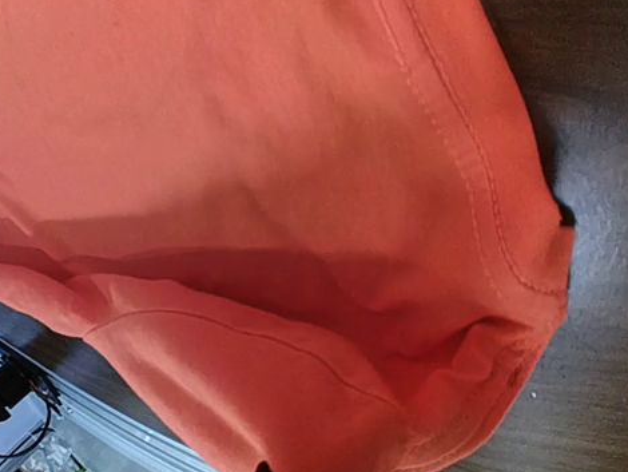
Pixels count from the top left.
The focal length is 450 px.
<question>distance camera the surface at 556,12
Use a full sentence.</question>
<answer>The surface at 556,12 appears at a camera distance of 4in.</answer>
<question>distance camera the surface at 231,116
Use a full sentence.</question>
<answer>The surface at 231,116 appears at a camera distance of 6in.</answer>
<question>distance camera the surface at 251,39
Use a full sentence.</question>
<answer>The surface at 251,39 appears at a camera distance of 5in.</answer>
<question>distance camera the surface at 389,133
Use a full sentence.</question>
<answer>The surface at 389,133 appears at a camera distance of 5in.</answer>
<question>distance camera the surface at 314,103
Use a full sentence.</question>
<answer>The surface at 314,103 appears at a camera distance of 5in.</answer>
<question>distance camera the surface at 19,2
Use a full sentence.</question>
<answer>The surface at 19,2 appears at a camera distance of 7in.</answer>
